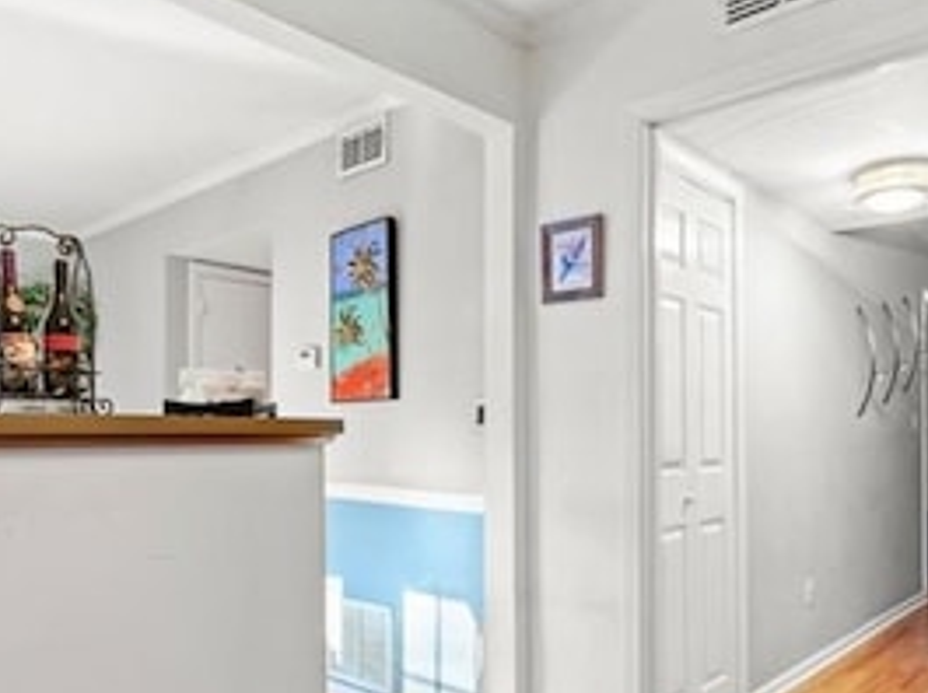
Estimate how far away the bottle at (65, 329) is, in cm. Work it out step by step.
Opposite edges: (59, 257), (65, 400)
Physical size ≈ 33.1 cm
Apparent size = √((65 - 59)² + (400 - 257)²) = 143 px
Focal length ≈ 850 px
Distance from the camera = focal length · physical size / apparent size = 850 · 33.1 / 143 = 196.7 cm
